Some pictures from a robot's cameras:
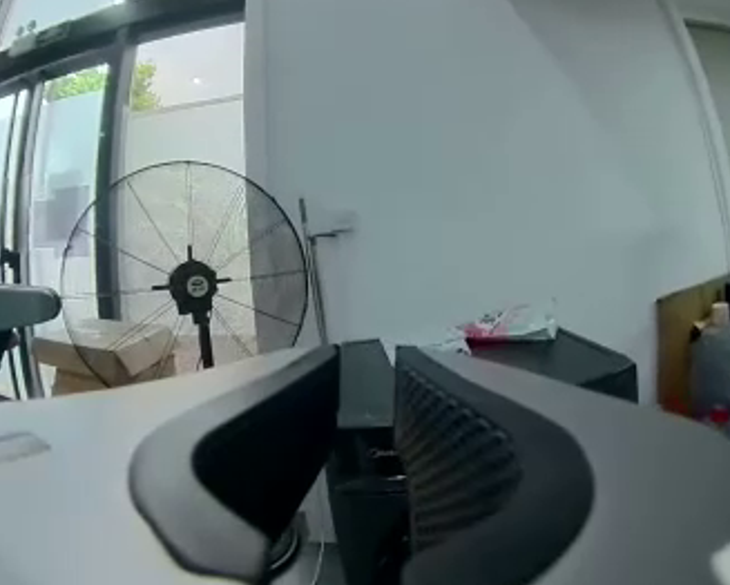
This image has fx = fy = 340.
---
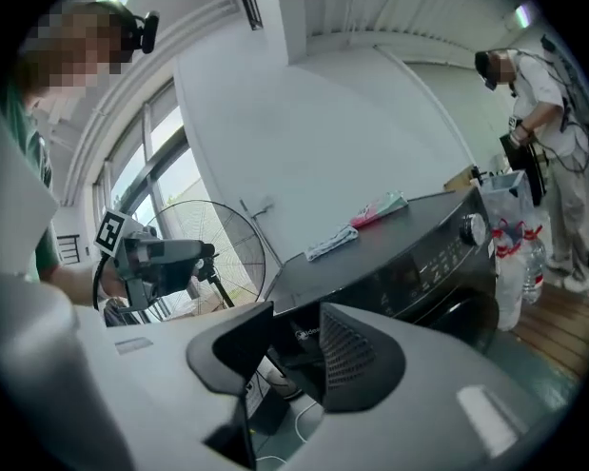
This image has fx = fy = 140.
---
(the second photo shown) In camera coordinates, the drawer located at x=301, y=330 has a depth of 0.7 feet.
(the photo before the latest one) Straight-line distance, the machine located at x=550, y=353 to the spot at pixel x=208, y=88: 6.2 feet.
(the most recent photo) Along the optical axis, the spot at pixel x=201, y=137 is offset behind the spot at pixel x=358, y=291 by 2.5 feet.
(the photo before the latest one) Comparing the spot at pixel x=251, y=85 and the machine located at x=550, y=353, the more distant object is the spot at pixel x=251, y=85.
